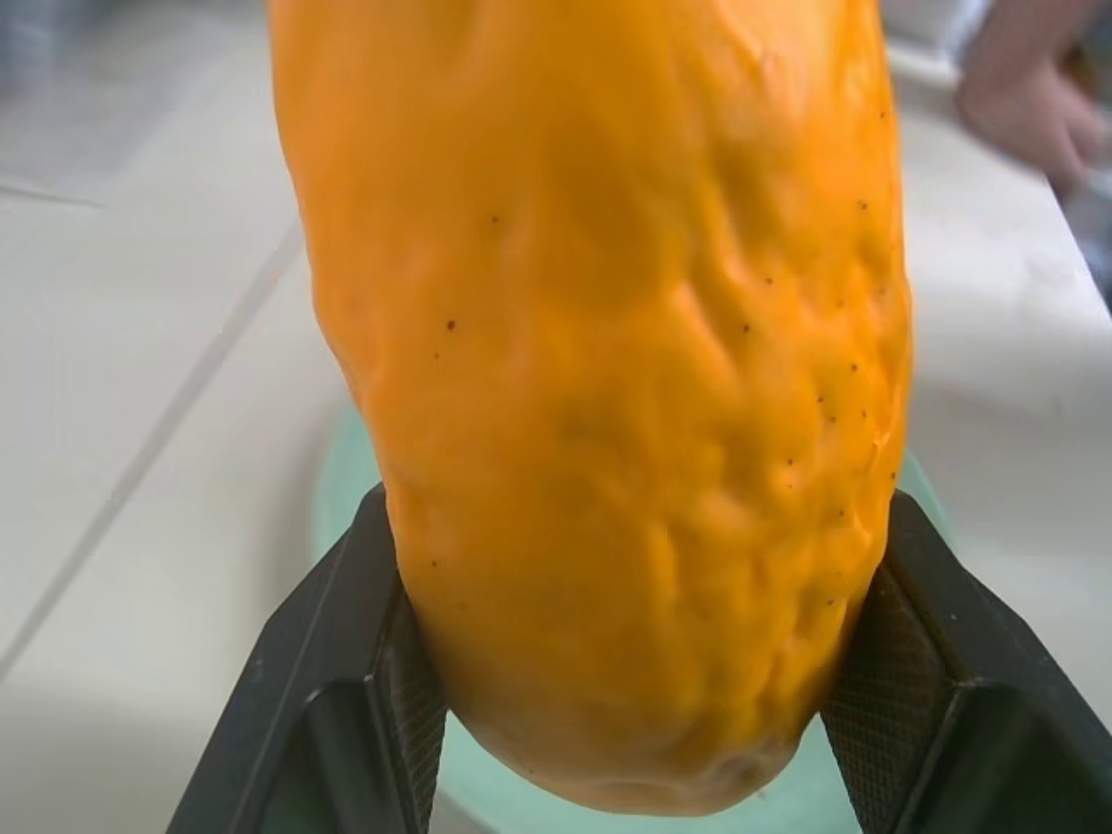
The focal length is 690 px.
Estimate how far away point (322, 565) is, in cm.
7.0
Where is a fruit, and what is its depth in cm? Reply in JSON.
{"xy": [608, 365], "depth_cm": 5.1}
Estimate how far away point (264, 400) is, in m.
0.236
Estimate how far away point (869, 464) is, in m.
0.061
